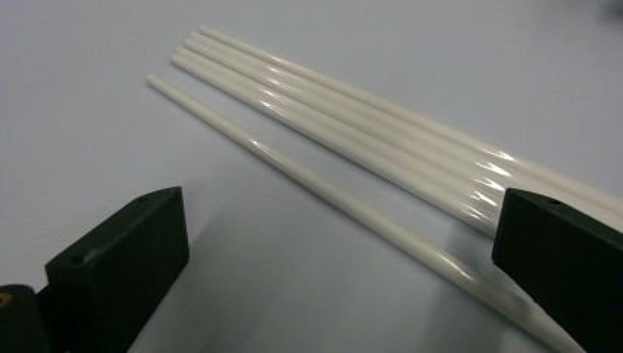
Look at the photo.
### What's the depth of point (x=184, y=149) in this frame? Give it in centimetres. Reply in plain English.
The depth of point (x=184, y=149) is 11.5 cm.

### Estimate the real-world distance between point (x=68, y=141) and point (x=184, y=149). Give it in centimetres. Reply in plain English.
The 3D distance between point (x=68, y=141) and point (x=184, y=149) comes to 4.2 cm.

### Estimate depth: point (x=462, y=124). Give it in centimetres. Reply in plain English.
Measured from the camera, point (x=462, y=124) is 12.5 cm away.

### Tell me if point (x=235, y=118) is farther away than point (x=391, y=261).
yep

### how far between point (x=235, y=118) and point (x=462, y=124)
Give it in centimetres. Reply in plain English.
Taking depth into account, point (x=235, y=118) and point (x=462, y=124) are 8.8 cm apart.

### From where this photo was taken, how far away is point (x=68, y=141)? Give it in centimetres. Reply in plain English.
The camera is separated from point (x=68, y=141) by 11.5 cm.

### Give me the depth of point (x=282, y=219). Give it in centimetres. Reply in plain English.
Point (x=282, y=219) lies at roughly 10.4 cm from the camera.

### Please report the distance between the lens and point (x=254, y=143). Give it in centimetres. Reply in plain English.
The distance between the lens and point (x=254, y=143) is 11.7 cm.

